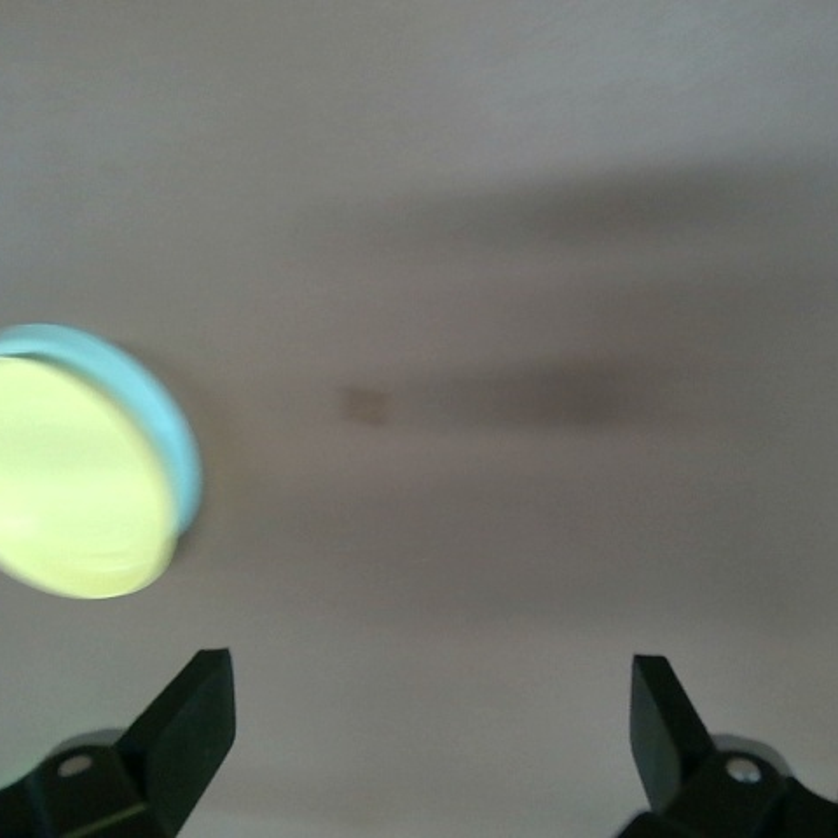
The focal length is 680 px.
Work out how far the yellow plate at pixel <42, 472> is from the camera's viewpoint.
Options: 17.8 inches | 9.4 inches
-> 17.8 inches
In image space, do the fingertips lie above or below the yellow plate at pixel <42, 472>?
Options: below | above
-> below
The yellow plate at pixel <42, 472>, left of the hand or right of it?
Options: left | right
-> left
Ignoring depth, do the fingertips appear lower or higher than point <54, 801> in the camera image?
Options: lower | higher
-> higher
